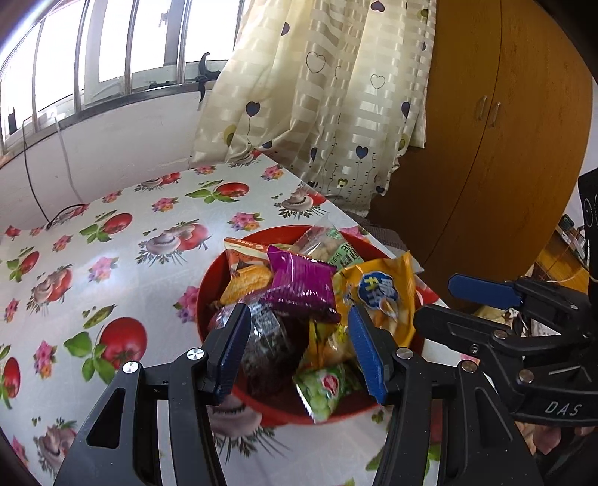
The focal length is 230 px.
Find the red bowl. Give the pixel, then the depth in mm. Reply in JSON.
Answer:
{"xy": [204, 295], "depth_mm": 192}

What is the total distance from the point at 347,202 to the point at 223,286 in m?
0.768

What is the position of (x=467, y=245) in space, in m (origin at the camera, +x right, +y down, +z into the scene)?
(0.668, -0.024, 0.719)

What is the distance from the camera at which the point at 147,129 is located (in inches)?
16.34

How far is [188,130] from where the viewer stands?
48.2 centimetres

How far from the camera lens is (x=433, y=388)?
0.199ft

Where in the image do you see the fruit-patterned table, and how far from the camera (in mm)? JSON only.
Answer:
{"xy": [123, 239], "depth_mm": 297}

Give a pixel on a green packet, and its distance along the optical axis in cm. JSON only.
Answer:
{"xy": [323, 389], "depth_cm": 13.8}

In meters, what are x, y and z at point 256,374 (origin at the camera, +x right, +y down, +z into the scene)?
(-0.030, 0.092, 0.152)

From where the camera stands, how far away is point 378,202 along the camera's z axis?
101.2 cm

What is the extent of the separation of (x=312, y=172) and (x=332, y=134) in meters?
0.151

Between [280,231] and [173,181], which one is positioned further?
[173,181]

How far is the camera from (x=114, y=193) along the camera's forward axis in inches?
15.79

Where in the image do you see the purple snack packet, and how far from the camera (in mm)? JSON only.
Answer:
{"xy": [303, 286], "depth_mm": 154}

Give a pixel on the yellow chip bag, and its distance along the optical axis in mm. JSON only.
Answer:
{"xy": [381, 295], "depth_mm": 168}

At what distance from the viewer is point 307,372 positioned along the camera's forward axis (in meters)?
0.152

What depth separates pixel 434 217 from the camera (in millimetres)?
817

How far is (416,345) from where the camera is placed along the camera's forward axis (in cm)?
17.7

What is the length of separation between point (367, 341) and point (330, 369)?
0.079m

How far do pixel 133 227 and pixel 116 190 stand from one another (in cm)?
25.3

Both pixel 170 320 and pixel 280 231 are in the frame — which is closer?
pixel 170 320

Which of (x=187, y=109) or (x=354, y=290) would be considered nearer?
(x=354, y=290)
